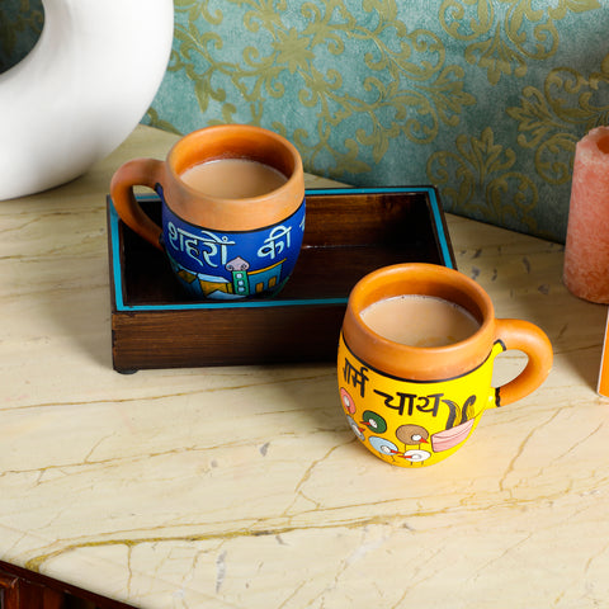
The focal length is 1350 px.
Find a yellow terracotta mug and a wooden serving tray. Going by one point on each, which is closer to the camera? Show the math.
Yellow terracotta mug: at (426, 360), depth ≈ 69.2 cm
Wooden serving tray: at (283, 316), depth ≈ 79.5 cm
Compare the depths: 69.2 < 79.5
Closer to the camera: yellow terracotta mug
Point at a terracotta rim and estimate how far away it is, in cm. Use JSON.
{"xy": [414, 354], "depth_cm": 69.1}
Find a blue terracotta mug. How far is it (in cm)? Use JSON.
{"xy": [222, 211], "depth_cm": 76.2}
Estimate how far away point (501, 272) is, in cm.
89.5
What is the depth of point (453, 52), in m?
0.878
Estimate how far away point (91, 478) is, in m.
0.753
